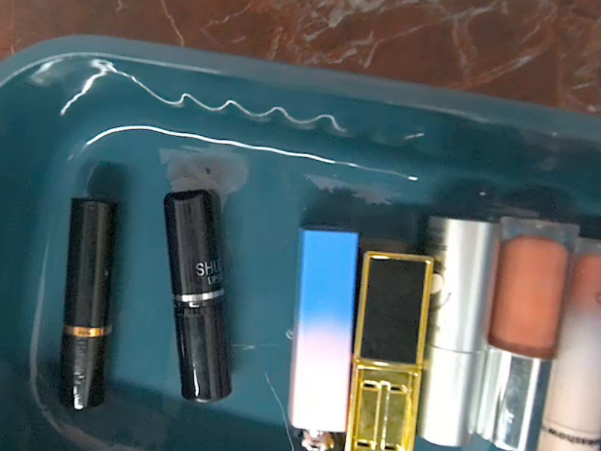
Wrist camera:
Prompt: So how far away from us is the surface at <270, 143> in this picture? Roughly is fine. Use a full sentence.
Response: The camera is separated from the surface at <270, 143> by 20cm.

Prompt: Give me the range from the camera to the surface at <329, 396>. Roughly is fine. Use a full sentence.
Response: The surface at <329, 396> appears at a camera distance of 19cm.

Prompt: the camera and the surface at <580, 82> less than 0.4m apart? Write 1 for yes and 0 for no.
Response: 1

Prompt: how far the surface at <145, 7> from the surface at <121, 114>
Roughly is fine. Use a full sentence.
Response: The surface at <145, 7> and the surface at <121, 114> are 4cm apart.

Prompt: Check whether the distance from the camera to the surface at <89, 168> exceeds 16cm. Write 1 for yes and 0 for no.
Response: 1

